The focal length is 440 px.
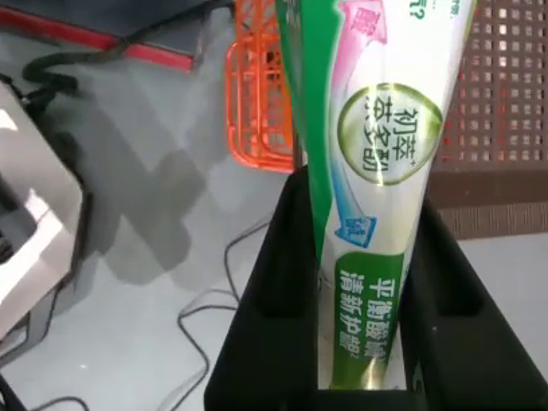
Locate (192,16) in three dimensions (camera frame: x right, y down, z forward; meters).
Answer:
(-0.165, -0.391, 0.920)

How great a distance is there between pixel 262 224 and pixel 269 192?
3.11 inches

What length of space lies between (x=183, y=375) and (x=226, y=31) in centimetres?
80.5

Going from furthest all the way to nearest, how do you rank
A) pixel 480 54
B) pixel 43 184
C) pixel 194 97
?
pixel 194 97 → pixel 43 184 → pixel 480 54

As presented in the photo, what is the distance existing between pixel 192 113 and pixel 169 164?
0.126 m

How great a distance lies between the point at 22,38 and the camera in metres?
0.942

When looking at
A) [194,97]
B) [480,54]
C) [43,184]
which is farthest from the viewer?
[194,97]

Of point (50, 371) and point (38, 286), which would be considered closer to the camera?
point (38, 286)

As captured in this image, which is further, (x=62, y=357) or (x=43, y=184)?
(x=62, y=357)

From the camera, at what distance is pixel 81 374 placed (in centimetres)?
104.7

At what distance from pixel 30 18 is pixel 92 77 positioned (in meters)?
0.147

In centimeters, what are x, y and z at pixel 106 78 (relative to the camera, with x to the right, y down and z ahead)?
(-35.4, -27.2, 97.5)

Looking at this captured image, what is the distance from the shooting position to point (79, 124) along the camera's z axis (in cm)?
98.1

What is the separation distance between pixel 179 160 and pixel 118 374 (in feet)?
1.681

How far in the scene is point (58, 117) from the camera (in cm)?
97.4

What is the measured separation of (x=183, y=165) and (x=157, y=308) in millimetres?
335

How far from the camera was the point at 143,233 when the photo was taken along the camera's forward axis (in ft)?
3.375

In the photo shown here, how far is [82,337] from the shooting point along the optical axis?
3.410ft

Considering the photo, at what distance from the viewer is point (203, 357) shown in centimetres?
107.7

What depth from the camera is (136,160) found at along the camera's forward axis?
1.006m

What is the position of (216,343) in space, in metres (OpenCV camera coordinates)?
(-0.132, 0.330, 1.076)

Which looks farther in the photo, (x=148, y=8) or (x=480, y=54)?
(x=148, y=8)

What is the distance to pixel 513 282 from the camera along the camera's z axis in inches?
48.32
